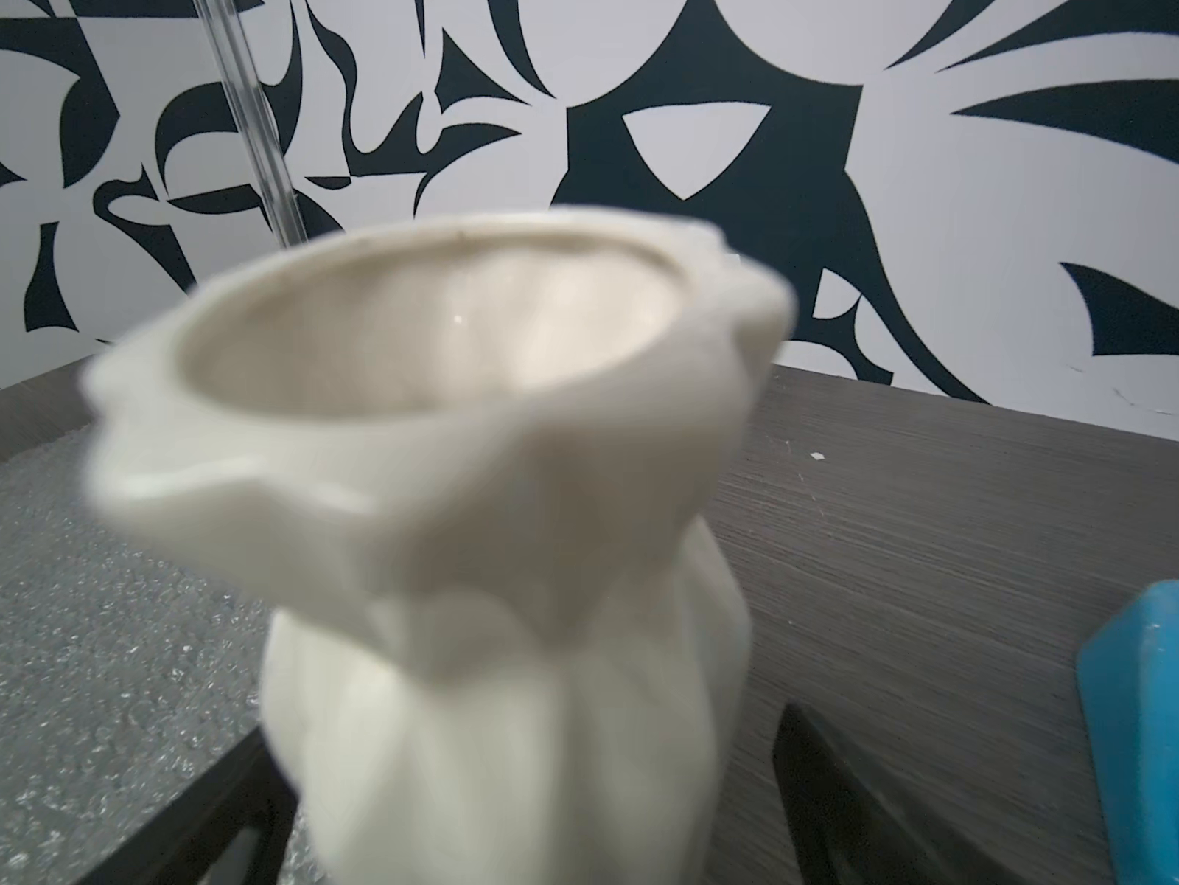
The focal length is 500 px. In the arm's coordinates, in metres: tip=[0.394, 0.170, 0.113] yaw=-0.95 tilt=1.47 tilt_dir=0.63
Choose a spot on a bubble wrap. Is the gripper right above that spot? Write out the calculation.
Bubble wrap: at (63, 661)
Going straight down, the gripper lands: below the picture
Error right in the picture ≈ -0.243 m
Error up in the picture ≈ 0.092 m
Picture right, in the arm's axes = (cos(yaw), sin(yaw)) = (cos(-0.95), sin(-0.95)) = (0.582, -0.813)
Picture up, in the arm's axes = (-sin(yaw), cos(yaw)) = (0.813, 0.582)
Move = error right * picture right + error up * picture up = -0.243 * (0.582, -0.813) + 0.092 * (0.813, 0.582) = (-0.067, 0.251) m
Target = tip + move = (0.394, 0.170) + (-0.067, 0.251) = (0.327, 0.421) m
Length of the move = sqrt((-0.067)^2 + 0.251^2) = 0.260 m
Lined up (within 0.02 m)? 0.260 >= 0.02, so no
